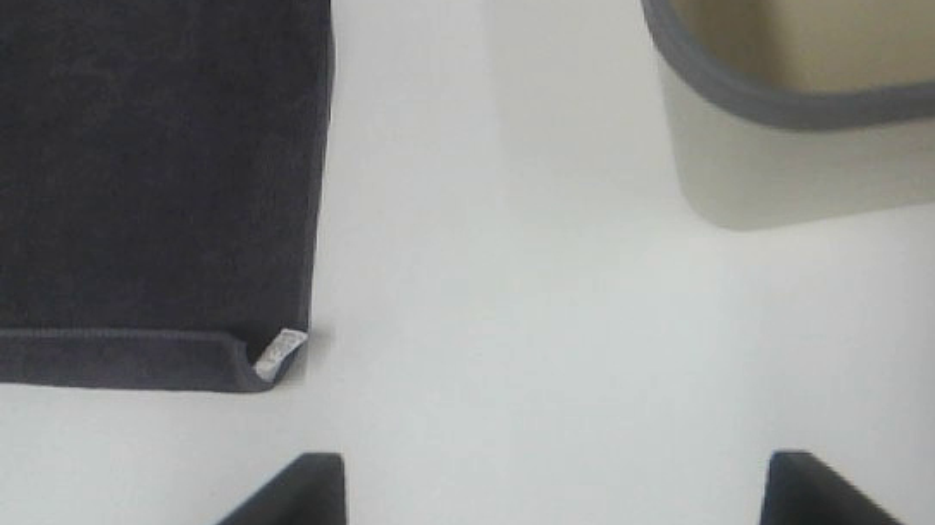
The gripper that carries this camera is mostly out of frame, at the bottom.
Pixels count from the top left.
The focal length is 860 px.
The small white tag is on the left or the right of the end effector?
Left.
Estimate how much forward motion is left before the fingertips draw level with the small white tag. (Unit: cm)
29.9 centimeters.
